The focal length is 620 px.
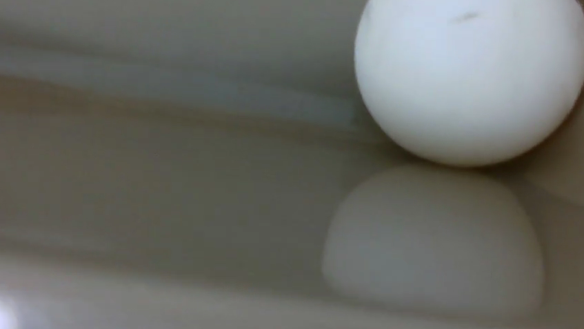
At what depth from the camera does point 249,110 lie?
0.423 feet

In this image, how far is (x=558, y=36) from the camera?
0.316 feet

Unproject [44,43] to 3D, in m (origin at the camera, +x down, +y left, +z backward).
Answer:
(-0.025, 0.051, -0.134)

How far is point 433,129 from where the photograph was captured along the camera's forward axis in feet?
0.329

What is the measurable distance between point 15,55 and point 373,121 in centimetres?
7.4

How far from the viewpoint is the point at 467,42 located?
0.315ft

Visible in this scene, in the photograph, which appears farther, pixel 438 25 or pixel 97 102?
pixel 97 102

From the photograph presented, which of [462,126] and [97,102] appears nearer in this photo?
[462,126]

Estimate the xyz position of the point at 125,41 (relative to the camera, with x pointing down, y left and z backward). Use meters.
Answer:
(-0.026, 0.034, -0.133)

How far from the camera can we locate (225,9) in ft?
0.435

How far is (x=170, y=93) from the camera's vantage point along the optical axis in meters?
0.130

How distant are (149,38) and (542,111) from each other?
0.080m

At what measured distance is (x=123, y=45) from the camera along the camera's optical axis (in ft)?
0.437

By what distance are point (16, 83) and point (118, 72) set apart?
2.0cm

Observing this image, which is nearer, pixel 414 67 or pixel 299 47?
pixel 414 67

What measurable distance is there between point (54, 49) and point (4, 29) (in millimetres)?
11

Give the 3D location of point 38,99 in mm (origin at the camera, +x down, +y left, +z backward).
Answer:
(-13, 48, -126)

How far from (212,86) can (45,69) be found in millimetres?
34

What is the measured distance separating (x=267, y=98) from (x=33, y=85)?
0.047 meters

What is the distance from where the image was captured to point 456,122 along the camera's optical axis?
98 mm

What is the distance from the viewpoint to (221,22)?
13.2 cm
